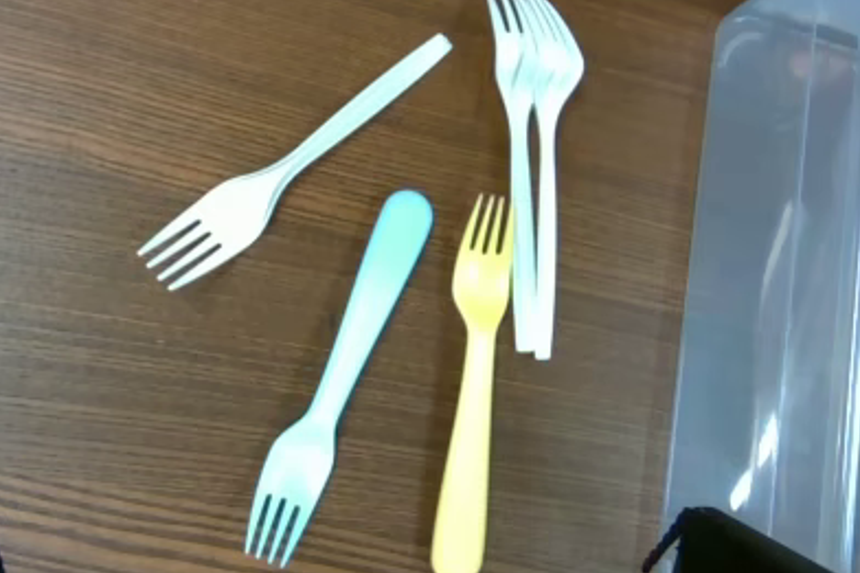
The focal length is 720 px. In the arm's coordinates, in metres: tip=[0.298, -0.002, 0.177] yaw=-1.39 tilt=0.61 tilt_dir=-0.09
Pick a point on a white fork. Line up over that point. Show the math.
White fork: at (218, 225)
Going straight down, the gripper lands at: (246, 434)
Offset right in the picture ≈ -0.013 m
Offset up in the picture ≈ 0.083 m
Picture right, in the arm's axes = (cos(yaw), sin(yaw)) = (cos(-1.39), sin(-1.39)) = (0.180, -0.984)
Picture up, in the arm's axes = (-sin(yaw), cos(yaw)) = (0.984, 0.180)
Move = offset right · picture right + offset up · picture up = -0.013 · (0.180, -0.984) + 0.083 · (0.984, 0.180) = (0.079, 0.028) m
Goal = tip + move = (0.298, -0.002) + (0.079, 0.028) = (0.377, 0.026) m
Length of the move = √(0.079² + 0.028²) = 0.084 m
Lined up before the move (within 0.02 m)? 0.084 ≥ 0.02, so no
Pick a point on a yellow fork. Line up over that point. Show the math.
Yellow fork: at (485, 253)
Going straight down, the gripper lands at: (246, 434)
Offset right in the picture ≈ 0.100 m
Offset up in the picture ≈ 0.077 m
Picture right, in the arm's axes = (cos(yaw), sin(yaw)) = (cos(-1.39), sin(-1.39)) = (0.180, -0.984)
Picture up, in the arm's axes = (-sin(yaw), cos(yaw)) = (0.984, 0.180)
Move = offset right · picture right + offset up · picture up = 0.100 · (0.180, -0.984) + 0.077 · (0.984, 0.180) = (0.094, -0.085) m
Goal = tip + move = (0.298, -0.002) + (0.094, -0.085) = (0.392, -0.087) m
Length of the move = √(0.094² + (-0.085)²) = 0.127 m
Lined up before the move (within 0.02 m)? 0.127 ≥ 0.02, so no
